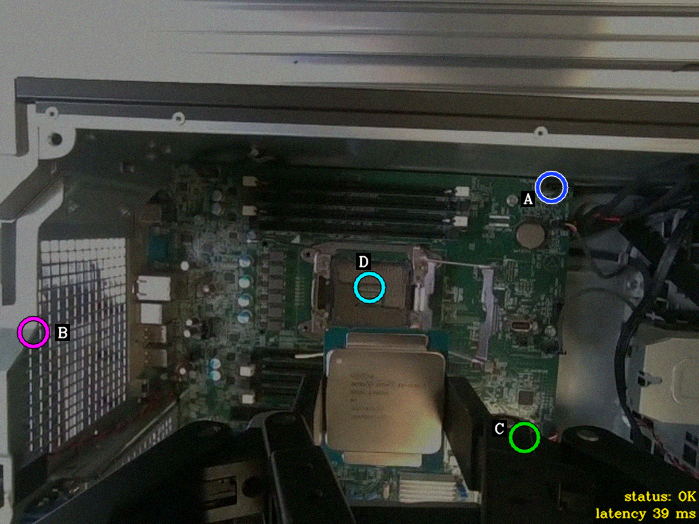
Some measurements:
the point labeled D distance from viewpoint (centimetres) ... 32.0
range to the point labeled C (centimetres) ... 9.8
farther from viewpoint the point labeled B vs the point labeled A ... point labeled A
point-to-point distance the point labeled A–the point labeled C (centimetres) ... 25.6
